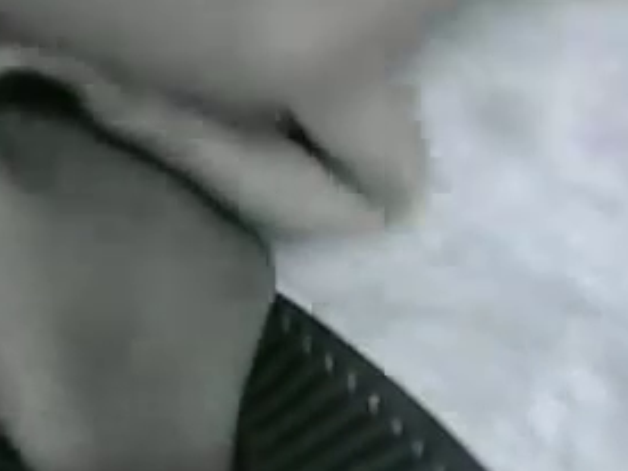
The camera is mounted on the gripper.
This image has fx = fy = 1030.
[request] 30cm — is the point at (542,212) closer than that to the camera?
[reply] Yep.
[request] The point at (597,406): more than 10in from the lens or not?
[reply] Nope.
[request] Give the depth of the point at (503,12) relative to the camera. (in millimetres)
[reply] Roughly 138mm.
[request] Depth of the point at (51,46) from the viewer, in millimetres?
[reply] Roughly 117mm.
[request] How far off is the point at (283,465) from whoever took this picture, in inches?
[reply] Roughly 3.9in.
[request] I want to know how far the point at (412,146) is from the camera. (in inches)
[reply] Roughly 5.7in.
